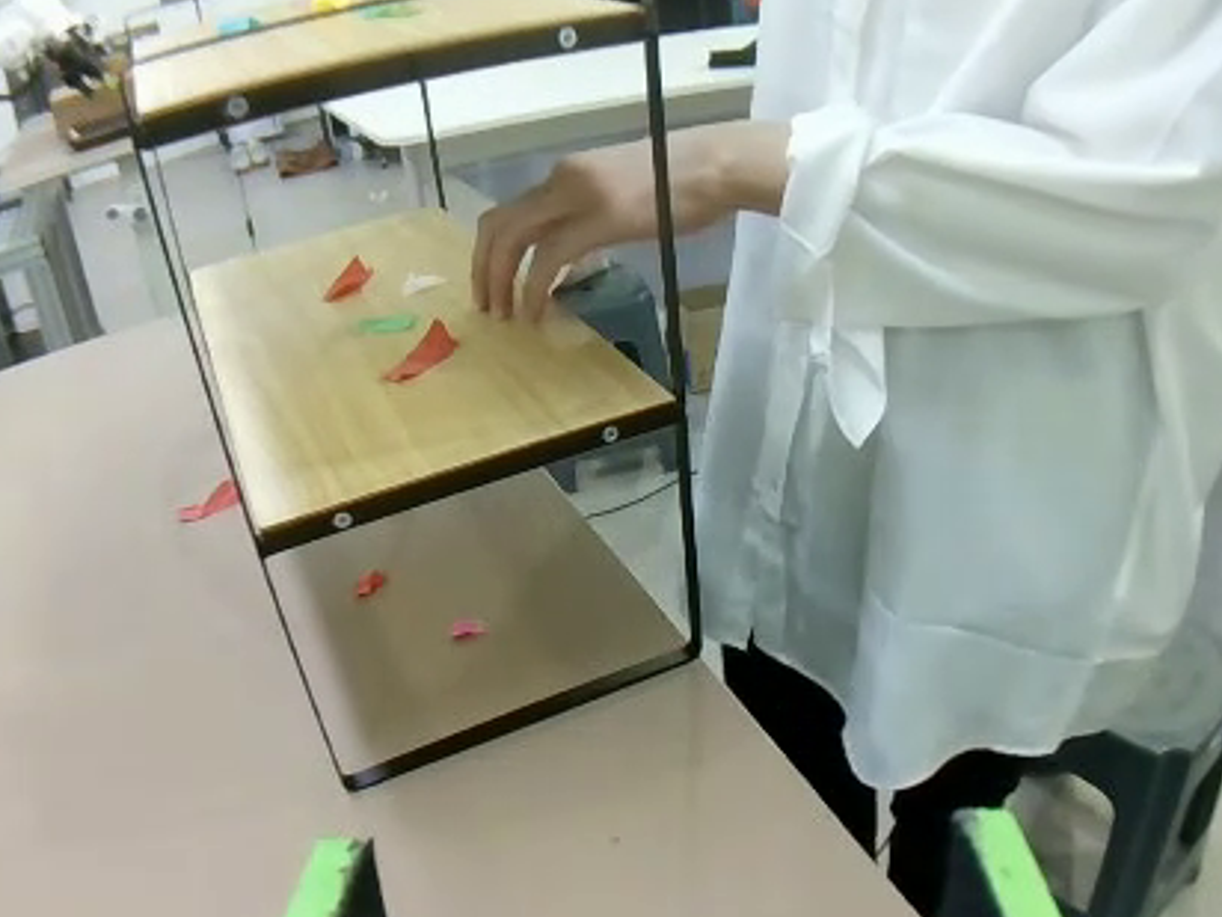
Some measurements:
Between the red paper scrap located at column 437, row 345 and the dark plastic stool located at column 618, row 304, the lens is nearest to the red paper scrap.
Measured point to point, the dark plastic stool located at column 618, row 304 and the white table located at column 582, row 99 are 0.567 m apart.
